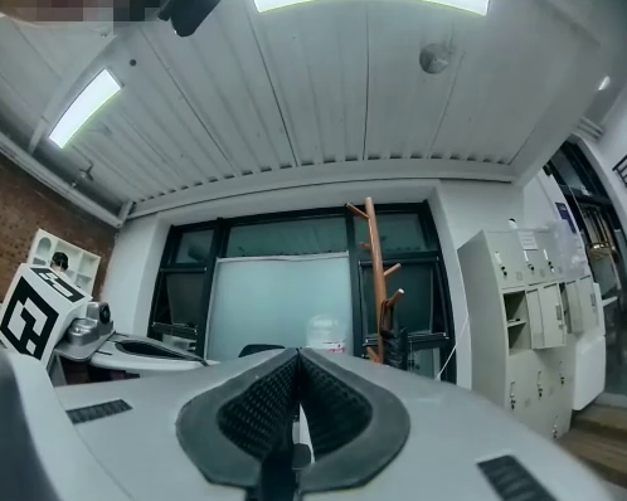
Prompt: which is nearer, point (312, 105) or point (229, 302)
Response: point (312, 105)

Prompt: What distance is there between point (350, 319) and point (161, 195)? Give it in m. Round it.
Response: 3.1 meters

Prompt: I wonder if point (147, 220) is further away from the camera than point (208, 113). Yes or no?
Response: yes

